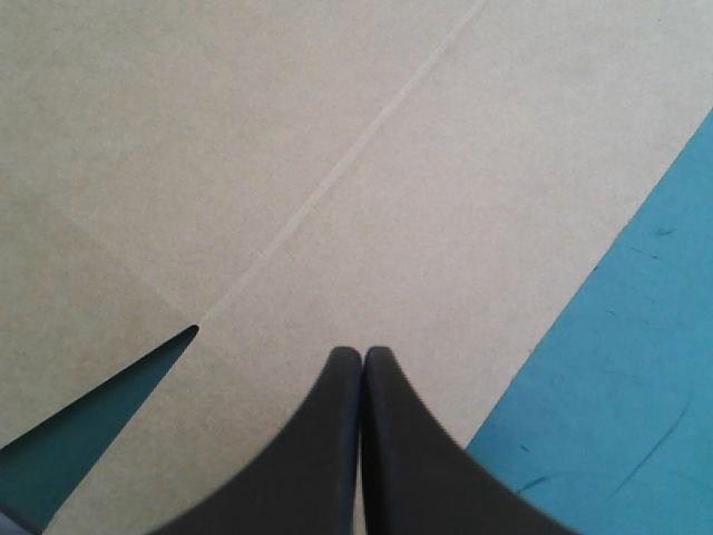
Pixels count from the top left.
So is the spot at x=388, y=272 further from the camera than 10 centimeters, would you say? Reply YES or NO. YES
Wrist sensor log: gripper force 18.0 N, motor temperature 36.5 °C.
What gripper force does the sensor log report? The reported gripper force is 18.0 N.
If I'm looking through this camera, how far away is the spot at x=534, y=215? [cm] 21.5 centimeters
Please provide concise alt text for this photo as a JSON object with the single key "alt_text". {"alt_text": "Close-up from a wrist camera showing dark gripper fingers in front of a flat tan surface, with blue at the right edge."}
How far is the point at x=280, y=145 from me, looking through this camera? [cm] 22.2 centimeters
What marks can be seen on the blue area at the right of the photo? Dark scuffs or scratches
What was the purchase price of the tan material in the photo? The purchase price of the tan material cannot be determined from the photo.
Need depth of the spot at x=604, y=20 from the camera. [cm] 23.2 centimeters
